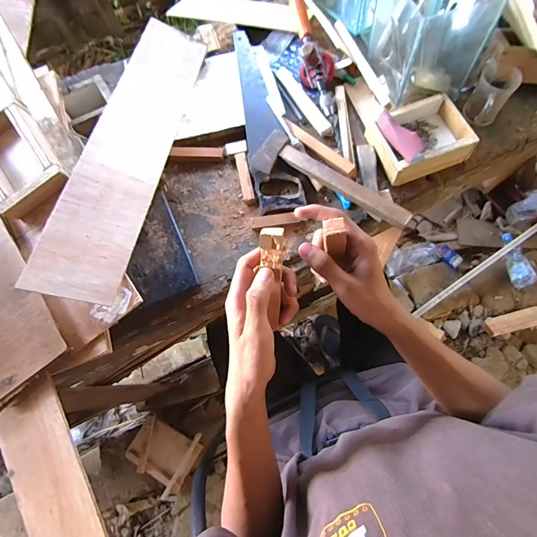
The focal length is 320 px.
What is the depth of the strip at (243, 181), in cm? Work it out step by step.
Opposite edges: (238, 153), (250, 204)
Physical size ≈ 10.2 cm
Size in pixels = √((250 − 238)² + (204 − 153)²) = 52 px
Distance from the camera = focal length × physical size ÷ size in pixels = 320 × 10.2 ÷ 52 = 62.8 cm
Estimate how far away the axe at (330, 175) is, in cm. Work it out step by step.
Opposite edges: (252, 154), (412, 216)
Physical size ≈ 31.4 cm
Size in pixels = √((412 − 252)² + (216 − 154)²) = 172 px
Distance from the camera = focal length × physical size ÷ size in pixels = 320 × 31.4 ÷ 172 = 58.4 cm
